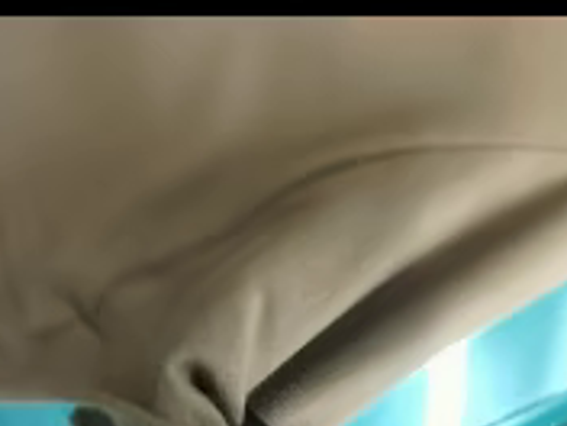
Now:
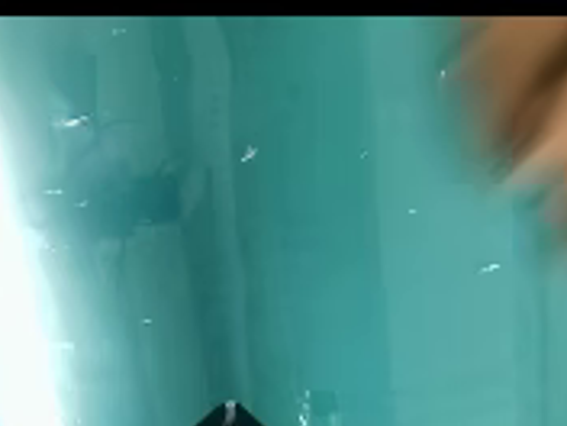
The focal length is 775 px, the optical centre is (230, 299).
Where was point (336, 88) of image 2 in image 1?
out of view
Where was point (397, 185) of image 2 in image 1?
out of view
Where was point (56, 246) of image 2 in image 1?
out of view
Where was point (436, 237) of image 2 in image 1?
out of view
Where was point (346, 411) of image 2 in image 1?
out of view
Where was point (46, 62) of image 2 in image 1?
out of view
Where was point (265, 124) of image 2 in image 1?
out of view
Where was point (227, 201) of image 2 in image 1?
out of view
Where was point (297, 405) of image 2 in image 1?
out of view
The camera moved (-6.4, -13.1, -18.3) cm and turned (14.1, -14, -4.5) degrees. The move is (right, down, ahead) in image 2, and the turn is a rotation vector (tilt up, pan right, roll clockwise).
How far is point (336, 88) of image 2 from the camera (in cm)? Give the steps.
In image 1: out of view, so can't triangulate
Depth by eye ~ 34.5 cm
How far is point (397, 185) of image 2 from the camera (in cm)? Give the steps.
In image 1: out of view, so can't triangulate
Depth by eye ~ 36.3 cm
